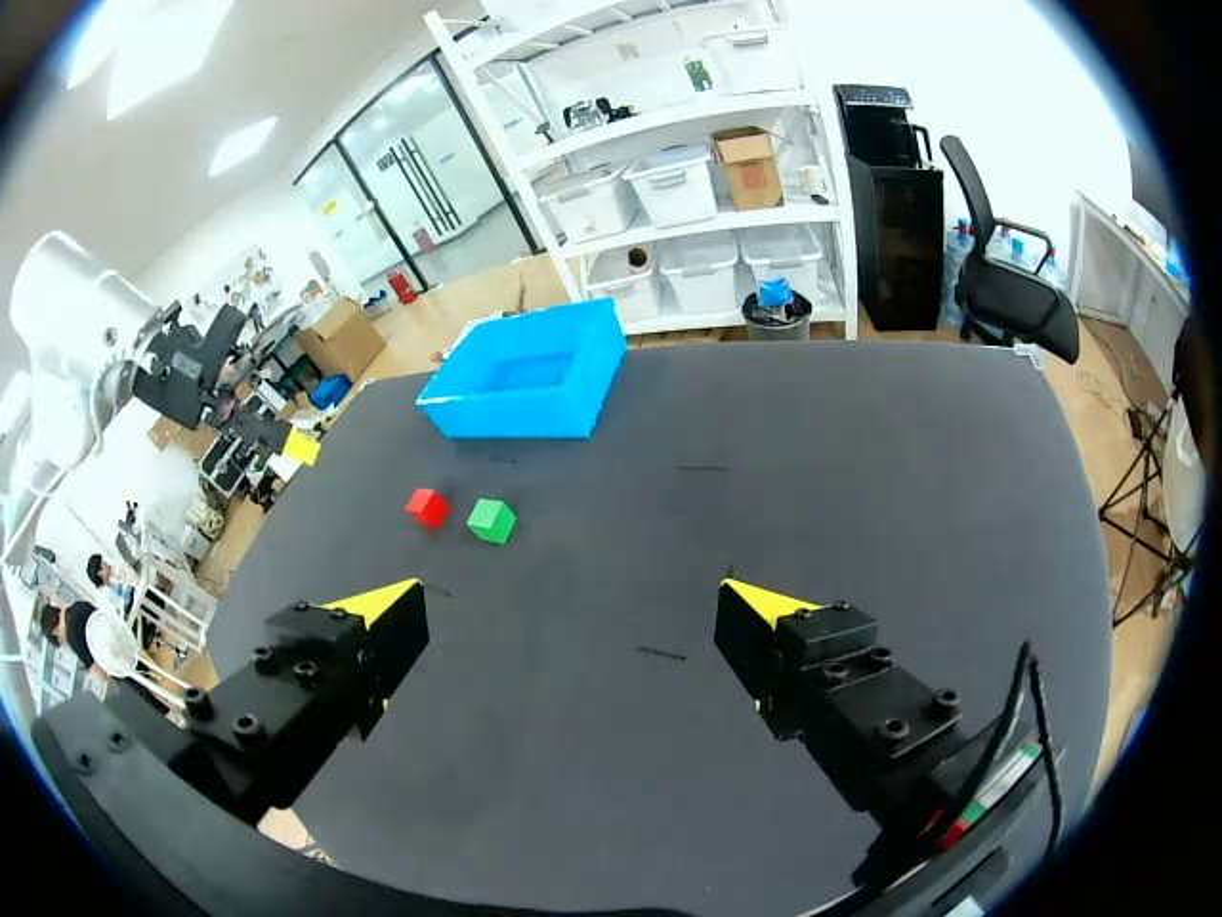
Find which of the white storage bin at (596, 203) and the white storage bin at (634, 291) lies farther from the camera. The white storage bin at (634, 291).
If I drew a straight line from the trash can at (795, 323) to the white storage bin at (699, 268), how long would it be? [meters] About 0.419 m.
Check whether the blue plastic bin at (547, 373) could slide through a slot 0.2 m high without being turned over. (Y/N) Y
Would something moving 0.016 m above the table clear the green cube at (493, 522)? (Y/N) N
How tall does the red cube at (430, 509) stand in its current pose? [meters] Its top is 0.028 m up.
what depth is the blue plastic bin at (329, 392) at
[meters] Roughly 2.869 m.
